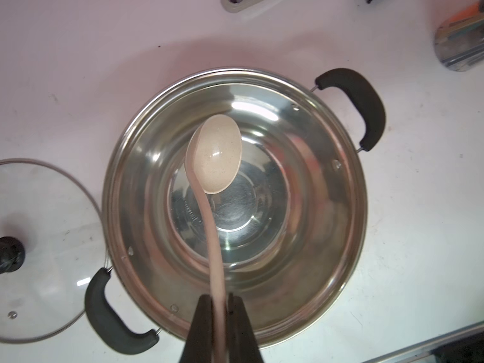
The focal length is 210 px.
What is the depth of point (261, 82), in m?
0.21
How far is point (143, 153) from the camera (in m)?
0.23
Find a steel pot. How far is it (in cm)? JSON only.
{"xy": [290, 211], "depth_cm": 33.1}
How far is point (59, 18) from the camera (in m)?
0.32
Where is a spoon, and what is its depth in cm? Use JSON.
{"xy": [213, 153], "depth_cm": 26.0}
